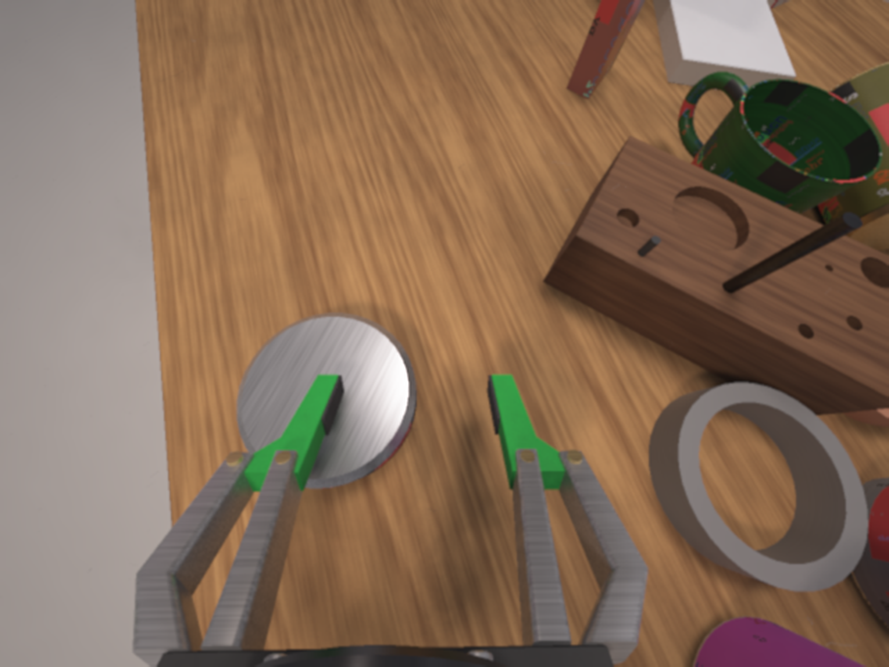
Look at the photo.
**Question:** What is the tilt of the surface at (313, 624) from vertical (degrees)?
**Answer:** 90 deg

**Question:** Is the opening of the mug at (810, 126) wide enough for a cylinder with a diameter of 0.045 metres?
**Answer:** Yes

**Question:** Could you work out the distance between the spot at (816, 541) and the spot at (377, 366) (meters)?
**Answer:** 0.240 metres

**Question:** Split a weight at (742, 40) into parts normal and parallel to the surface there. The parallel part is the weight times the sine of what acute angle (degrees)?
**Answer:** 0 deg

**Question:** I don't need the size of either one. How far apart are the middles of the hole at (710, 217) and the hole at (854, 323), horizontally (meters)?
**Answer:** 0.088 metres

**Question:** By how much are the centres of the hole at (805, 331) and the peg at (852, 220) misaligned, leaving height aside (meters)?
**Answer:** 0.042 metres

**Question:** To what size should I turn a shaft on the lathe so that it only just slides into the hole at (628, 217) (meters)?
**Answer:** 0.013 metres

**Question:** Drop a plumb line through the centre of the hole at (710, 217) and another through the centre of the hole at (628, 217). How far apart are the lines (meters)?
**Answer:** 0.050 metres

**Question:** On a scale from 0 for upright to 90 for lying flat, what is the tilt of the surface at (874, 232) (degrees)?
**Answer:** 0 deg

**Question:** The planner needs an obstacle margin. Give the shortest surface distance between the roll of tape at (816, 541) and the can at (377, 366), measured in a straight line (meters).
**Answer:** 0.137 metres

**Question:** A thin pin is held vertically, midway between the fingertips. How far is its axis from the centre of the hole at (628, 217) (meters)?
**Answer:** 0.150 metres

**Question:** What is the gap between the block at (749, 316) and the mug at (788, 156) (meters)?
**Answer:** 0.005 metres

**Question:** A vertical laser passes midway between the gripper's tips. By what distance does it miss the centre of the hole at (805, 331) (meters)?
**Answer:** 0.199 metres

